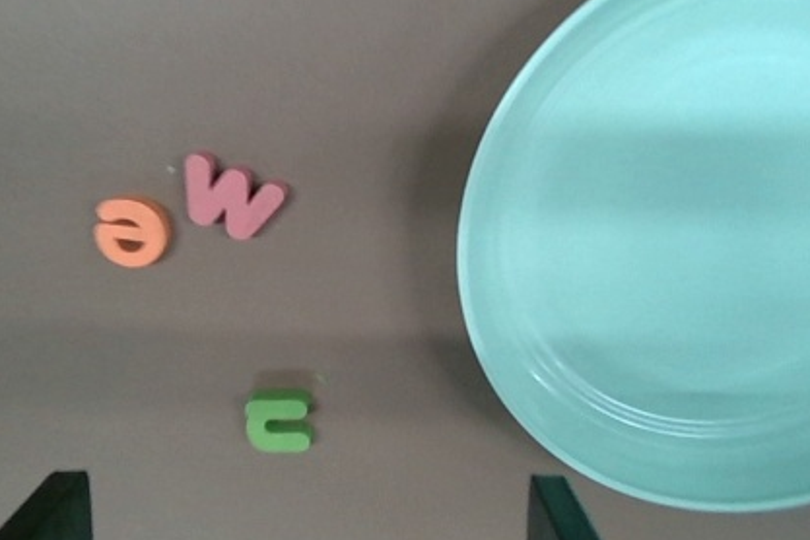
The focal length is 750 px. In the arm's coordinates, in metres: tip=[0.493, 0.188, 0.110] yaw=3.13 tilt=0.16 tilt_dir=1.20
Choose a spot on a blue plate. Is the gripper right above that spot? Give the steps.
Blue plate: at (721, 255)
Where the gripper would land: (351, 296)
Gap right in the picture: about 0.131 m
Gap up in the picture: about 0.020 m
Picture right, in the arm's axes = (cos(yaw), sin(yaw)) = (cos(3.13), sin(3.13)) = (-1.000, 0.012)
Picture up, in the arm's axes = (-sin(yaw), cos(yaw)) = (-0.012, -1.000)
Move = gap right * picture right + gap up * picture up = 0.131 * (-1.000, 0.012) + 0.020 * (-0.012, -1.000) = (-0.131, -0.018) m
Target = tip + move = (0.493, 0.188) + (-0.131, -0.018) = (0.362, 0.170) m
Length of the move = sqrt((-0.131)^2 + (-0.018)^2) = 0.132 m
Lined up (within 0.02 m)? 0.132 >= 0.02, so no
